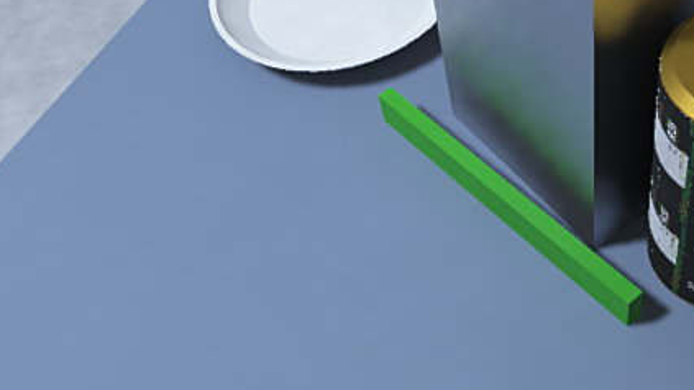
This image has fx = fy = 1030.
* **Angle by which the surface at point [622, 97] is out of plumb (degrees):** 0 degrees
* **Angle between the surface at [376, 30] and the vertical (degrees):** 90 degrees
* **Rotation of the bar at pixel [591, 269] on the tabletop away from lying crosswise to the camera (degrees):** 53 degrees
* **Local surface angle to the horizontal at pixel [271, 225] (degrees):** 0 degrees
